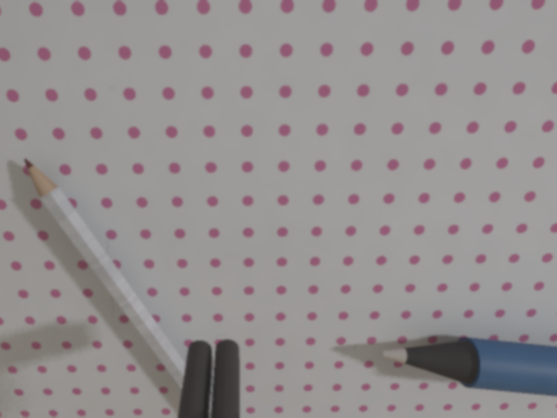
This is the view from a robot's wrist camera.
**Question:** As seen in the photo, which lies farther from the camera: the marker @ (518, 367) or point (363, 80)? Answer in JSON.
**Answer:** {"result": "marker @ (518, 367)"}

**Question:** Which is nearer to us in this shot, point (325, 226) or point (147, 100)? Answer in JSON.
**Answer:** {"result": "point (147, 100)"}

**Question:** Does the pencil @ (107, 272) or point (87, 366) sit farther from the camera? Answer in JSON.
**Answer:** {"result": "point (87, 366)"}

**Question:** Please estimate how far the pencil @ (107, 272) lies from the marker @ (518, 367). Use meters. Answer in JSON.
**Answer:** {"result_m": 0.140}

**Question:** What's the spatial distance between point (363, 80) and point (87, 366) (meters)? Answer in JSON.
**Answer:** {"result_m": 0.140}

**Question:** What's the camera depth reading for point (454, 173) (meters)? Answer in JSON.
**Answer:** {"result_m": 0.141}

